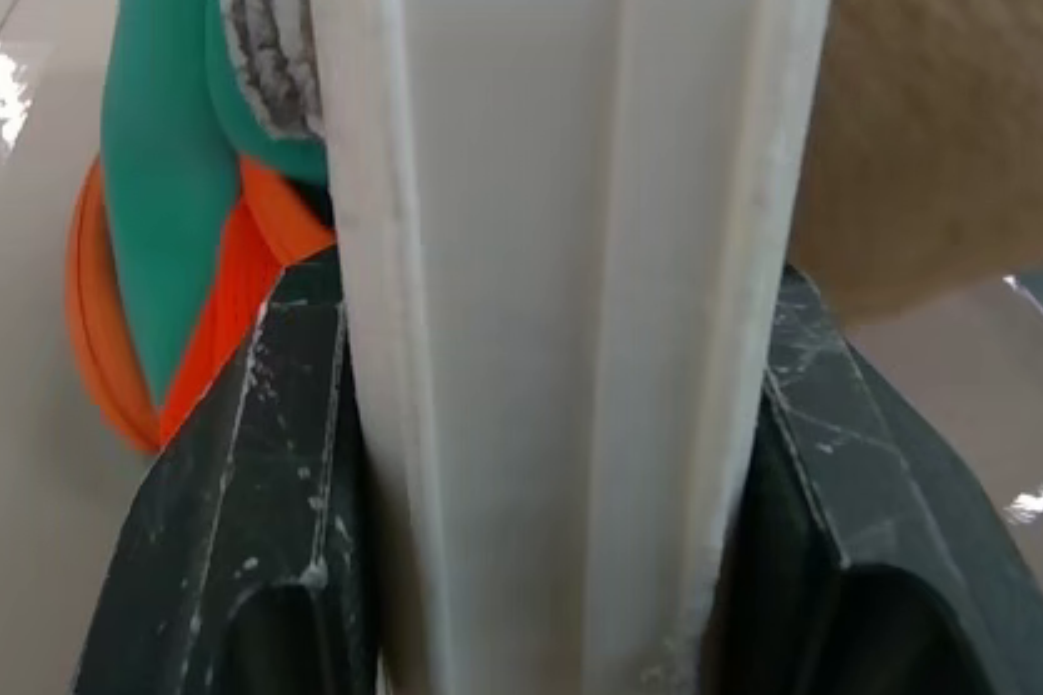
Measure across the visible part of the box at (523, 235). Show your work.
Physical size ≈ 2.6 cm
Edges: (338, 235), (786, 235)
Size in the image = 786 - 338 = 448 px
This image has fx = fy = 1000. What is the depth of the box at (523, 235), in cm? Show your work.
Depth = focal length * physical size / size in the image = 1000 * 2.6 / 448 = 5.8 cm
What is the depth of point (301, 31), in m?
0.064
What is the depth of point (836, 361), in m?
0.066
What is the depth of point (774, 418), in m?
0.061
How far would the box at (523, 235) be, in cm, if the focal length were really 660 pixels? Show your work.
Depth = focal length * physical size / size in the image = 660 * 2.6 / 448 = 3.8 cm
